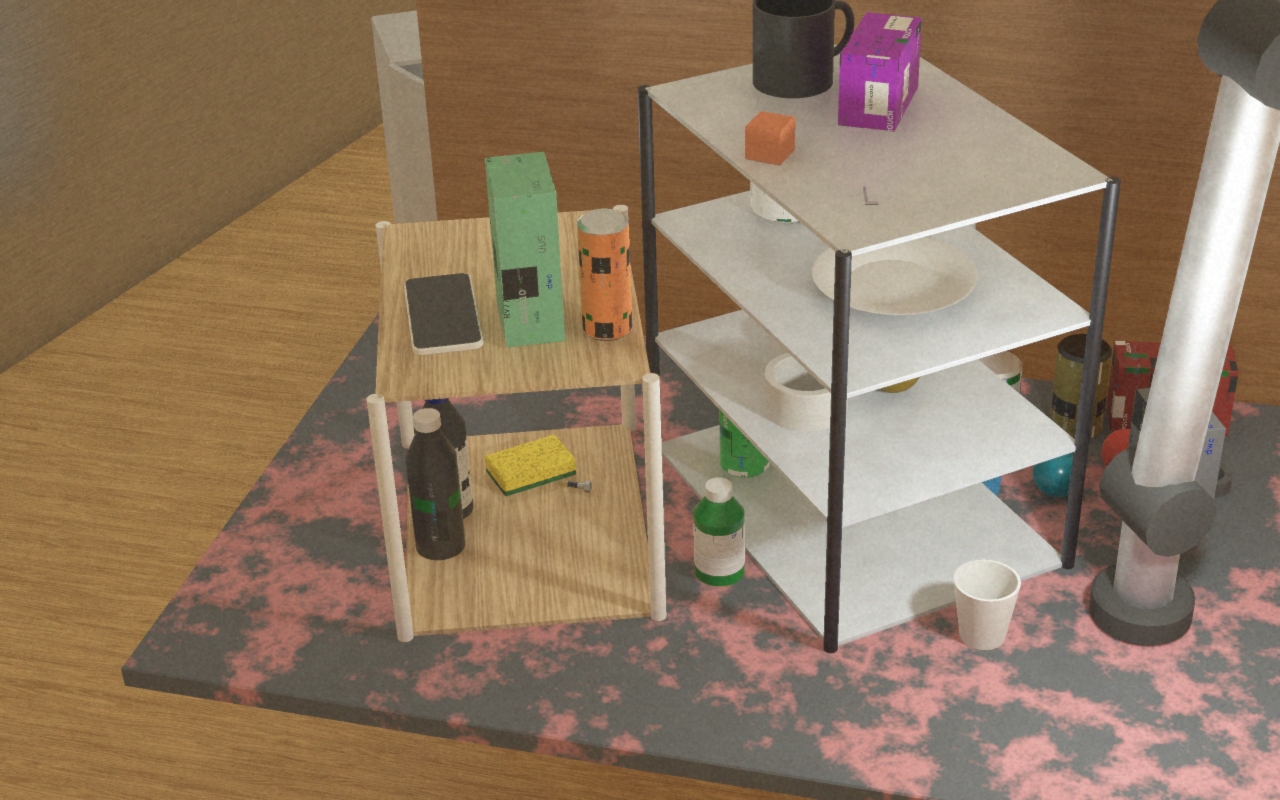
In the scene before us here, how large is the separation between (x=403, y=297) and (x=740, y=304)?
1.226 ft

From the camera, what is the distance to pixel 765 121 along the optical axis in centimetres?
195.7

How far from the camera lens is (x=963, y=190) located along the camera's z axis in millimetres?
1901

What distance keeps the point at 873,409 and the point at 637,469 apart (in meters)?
0.345

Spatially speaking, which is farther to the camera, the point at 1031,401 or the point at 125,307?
the point at 125,307

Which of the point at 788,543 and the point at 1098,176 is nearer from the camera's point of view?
the point at 1098,176

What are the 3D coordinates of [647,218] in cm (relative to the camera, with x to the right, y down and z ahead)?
(0.9, -21.1, 221.2)

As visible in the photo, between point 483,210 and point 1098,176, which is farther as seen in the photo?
point 483,210

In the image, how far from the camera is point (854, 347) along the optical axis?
1965mm

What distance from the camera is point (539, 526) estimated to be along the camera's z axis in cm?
226.0

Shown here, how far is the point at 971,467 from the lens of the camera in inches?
81.04

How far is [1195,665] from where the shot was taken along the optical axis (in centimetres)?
203.1

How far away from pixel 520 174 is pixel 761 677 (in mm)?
591

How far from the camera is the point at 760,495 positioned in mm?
2299

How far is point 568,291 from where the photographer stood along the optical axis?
2104mm

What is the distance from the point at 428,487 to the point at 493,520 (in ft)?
0.467

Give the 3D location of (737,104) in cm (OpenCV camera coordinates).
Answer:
(10.7, -32.4, 208.7)
